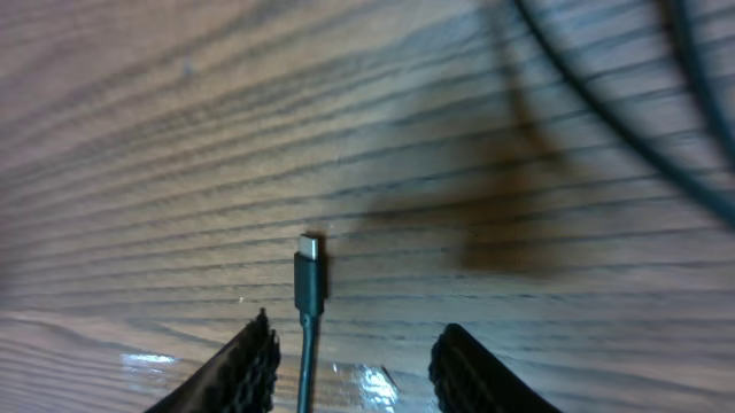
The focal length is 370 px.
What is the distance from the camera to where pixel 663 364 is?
0.107m

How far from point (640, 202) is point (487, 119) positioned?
0.047 m

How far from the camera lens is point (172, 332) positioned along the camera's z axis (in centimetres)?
16.0

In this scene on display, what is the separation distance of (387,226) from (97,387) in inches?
6.76

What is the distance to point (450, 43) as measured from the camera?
10.8cm

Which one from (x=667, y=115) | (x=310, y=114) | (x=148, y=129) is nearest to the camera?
(x=667, y=115)

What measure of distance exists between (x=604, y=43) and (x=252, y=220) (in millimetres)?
123

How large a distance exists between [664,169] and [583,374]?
0.065 m

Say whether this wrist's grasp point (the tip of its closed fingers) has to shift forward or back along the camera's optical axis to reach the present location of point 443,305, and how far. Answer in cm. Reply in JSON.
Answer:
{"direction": "forward", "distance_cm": 2.8}

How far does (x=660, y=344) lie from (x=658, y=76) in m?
0.075

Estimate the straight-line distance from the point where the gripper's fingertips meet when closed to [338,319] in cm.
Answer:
4.2

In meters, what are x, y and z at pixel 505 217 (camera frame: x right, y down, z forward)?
(0.043, 0.004, 0.112)

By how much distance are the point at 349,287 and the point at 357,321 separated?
0.52 inches

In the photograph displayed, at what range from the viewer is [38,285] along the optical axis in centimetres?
18.0

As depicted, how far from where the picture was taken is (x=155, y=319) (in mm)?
162

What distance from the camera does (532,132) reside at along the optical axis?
0.106m

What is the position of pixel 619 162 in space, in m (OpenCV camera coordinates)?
(0.070, -0.012, 0.101)

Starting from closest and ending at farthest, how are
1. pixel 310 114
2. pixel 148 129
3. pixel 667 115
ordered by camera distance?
pixel 667 115 → pixel 310 114 → pixel 148 129

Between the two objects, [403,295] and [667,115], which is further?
[403,295]

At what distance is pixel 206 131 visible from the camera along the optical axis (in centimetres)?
13.7

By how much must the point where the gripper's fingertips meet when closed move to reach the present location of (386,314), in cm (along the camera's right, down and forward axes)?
(0.8, 0.3, 3.5)

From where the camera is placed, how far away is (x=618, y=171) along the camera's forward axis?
10.2cm

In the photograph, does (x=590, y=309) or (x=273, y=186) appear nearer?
(x=590, y=309)

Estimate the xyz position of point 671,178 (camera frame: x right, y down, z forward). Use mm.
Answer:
(82, -7, 98)

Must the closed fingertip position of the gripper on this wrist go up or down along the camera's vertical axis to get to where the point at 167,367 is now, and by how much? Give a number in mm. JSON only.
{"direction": "down", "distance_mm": 38}

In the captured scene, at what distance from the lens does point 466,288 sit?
11.9cm
